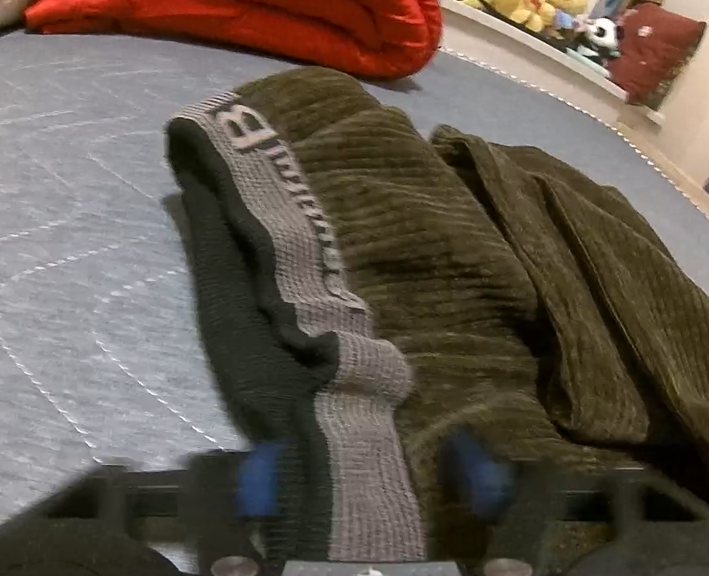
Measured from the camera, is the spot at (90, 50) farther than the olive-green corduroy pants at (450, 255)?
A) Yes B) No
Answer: A)
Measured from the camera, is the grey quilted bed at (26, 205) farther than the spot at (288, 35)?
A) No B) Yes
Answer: A)
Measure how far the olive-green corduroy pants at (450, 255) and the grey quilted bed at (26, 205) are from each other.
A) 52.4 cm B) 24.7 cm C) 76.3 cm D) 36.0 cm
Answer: B)
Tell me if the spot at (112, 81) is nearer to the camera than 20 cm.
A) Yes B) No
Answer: B)
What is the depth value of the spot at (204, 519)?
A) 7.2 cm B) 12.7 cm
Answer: A)
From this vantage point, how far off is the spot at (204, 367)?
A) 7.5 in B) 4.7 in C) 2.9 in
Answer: A)
